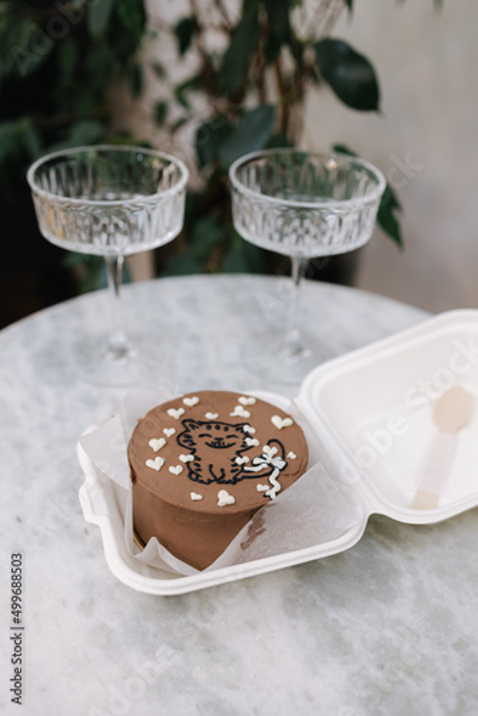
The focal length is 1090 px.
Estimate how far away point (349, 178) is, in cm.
78.1
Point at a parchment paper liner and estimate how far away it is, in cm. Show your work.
Position in the image: (264, 530)
Opposite edges: (86, 453), (349, 527)
Span in the image = sqrt((349 - 86)**2 + (527 - 453)**2) = 273 px
True span ~ 14.4 cm
Distance = focal length * true span / span in the image = 1090 * 14.4 / 273 = 57.5 cm
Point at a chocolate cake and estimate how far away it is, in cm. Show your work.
Position in the image: (209, 470)
Opposite edges: (135, 530), (282, 411)
Span in the image = sqrt((282 - 135)**2 + (530 - 411)**2) = 189 px
True span ~ 10.1 cm
Distance = focal length * true span / span in the image = 1090 * 10.1 / 189 = 58.2 cm
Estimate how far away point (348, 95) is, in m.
0.861
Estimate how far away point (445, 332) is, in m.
0.718
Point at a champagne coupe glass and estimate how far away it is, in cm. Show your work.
Position in the image: (110, 225)
Opposite edges: (105, 145), (122, 383)
Span in the image = sqrt((122 - 105)**2 + (383 - 145)**2) = 239 px
True span ~ 16.5 cm
Distance = focal length * true span / span in the image = 1090 * 16.5 / 239 = 75.3 cm
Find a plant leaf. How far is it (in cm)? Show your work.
Position in the image: (239, 52)
Opposite edges: (226, 92), (255, 6)
Span in the image = sqrt((255 - 226)**2 + (92 - 6)**2) = 91 px
True span ~ 7.6 cm
Distance = focal length * true span / span in the image = 1090 * 7.6 / 91 = 91.0 cm
